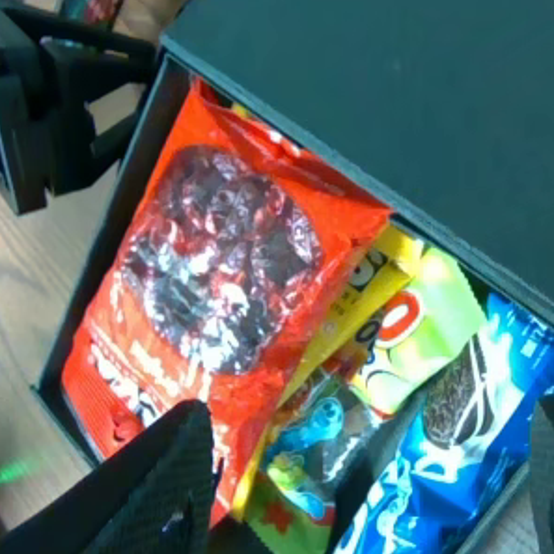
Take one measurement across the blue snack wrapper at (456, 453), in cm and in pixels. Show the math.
Physical size: about 4.1 cm
Edge pixels: (410, 423), (504, 484)
Apparent size = sqrt((504 - 410)^2 + (484 - 423)^2) = 112 px
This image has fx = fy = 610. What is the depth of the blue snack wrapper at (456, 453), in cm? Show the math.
Depth = focal length * physical size / apparent size = 610 * 4.1 / 112 = 22.3 cm
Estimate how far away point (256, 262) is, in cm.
22.8
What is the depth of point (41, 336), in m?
0.422
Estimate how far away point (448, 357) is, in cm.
23.3
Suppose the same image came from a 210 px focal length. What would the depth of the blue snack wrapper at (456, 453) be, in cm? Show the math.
Depth = focal length * physical size / apparent size = 210 * 4.1 / 112 = 7.7 cm
